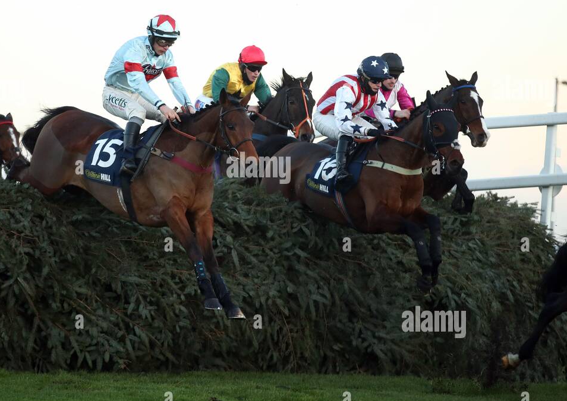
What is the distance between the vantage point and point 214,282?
929 cm

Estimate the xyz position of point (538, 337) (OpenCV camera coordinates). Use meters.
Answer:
(2.30, 1.24, 9.52)

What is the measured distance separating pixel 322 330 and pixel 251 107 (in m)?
3.94

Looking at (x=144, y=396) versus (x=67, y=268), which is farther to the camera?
(x=67, y=268)

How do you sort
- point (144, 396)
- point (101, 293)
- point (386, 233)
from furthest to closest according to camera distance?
point (386, 233) > point (101, 293) > point (144, 396)

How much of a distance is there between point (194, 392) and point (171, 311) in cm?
147

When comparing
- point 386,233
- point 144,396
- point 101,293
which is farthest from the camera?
point 386,233

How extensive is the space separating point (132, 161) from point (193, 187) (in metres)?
0.66

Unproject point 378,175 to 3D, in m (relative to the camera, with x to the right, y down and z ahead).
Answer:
(0.99, -0.26, 10.94)

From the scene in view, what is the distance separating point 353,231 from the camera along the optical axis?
11.8 m

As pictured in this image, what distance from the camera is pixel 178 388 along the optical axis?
8.70 meters

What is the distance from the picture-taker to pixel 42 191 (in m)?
10.5

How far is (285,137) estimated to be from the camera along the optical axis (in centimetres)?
1331

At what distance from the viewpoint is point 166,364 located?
9.97 meters

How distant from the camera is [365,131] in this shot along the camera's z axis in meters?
11.0

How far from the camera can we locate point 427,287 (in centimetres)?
1019

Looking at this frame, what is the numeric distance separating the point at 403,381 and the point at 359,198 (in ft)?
6.64

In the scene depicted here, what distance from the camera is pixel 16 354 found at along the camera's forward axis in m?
9.35

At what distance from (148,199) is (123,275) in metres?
0.76

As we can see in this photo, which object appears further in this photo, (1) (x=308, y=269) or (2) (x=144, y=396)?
(1) (x=308, y=269)

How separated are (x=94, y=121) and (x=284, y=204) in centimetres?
225

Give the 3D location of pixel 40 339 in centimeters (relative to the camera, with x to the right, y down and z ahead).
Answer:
(-222, 127, 953)

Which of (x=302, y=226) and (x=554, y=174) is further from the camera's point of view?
(x=554, y=174)
